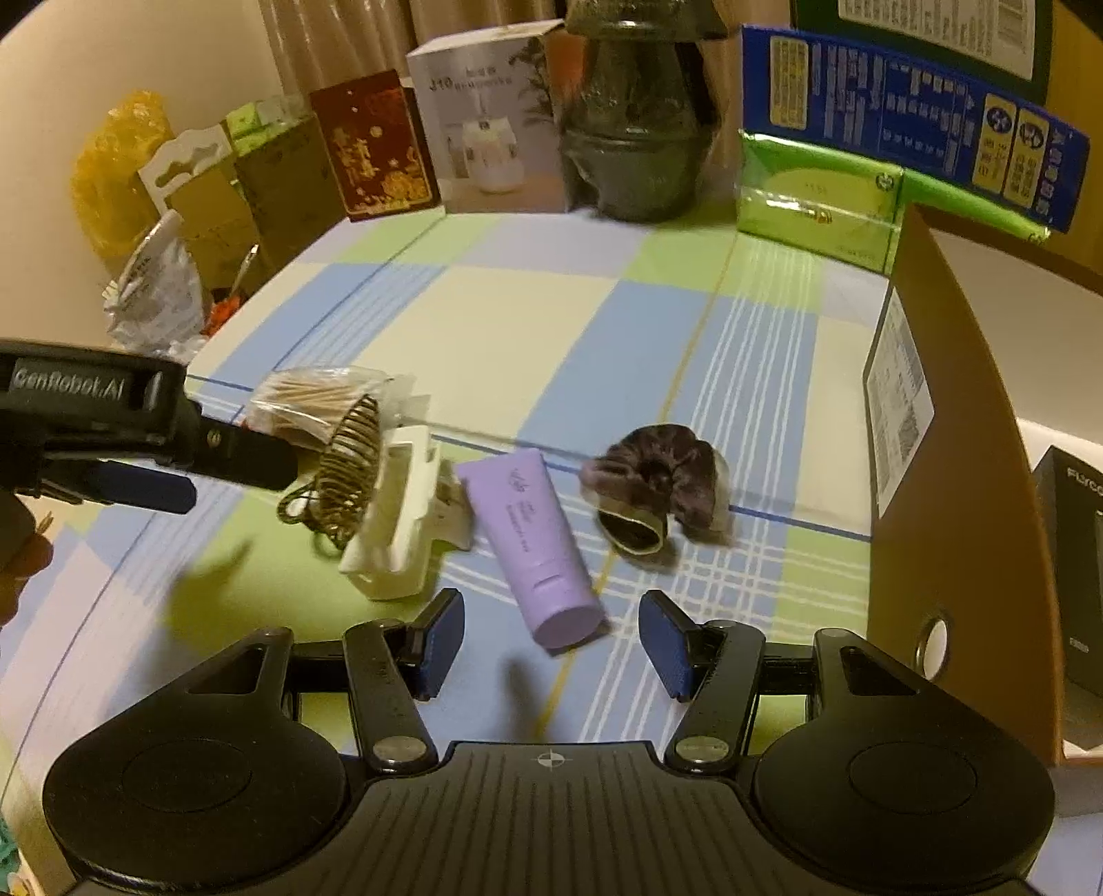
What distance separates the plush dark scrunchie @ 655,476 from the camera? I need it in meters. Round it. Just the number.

0.21

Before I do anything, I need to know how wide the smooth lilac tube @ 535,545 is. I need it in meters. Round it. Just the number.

0.03

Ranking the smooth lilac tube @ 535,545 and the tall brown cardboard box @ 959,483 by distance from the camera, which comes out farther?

smooth lilac tube

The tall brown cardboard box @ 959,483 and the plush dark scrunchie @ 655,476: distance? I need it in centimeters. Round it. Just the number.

12

